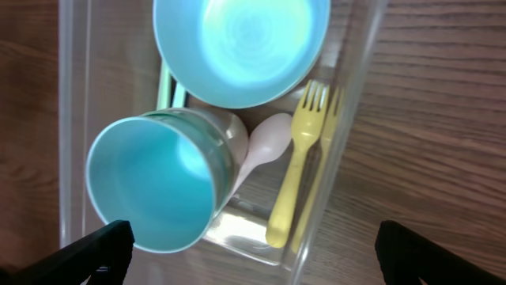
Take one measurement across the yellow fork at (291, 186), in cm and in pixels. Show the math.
Actual size ≈ 15.9 cm
Edges: (276, 247), (317, 82)
Size in the image = sqrt((317 - 276)^2 + (247 - 82)^2) = 170 px
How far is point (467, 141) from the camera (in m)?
0.195
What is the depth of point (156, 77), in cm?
26.3
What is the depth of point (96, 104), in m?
0.294
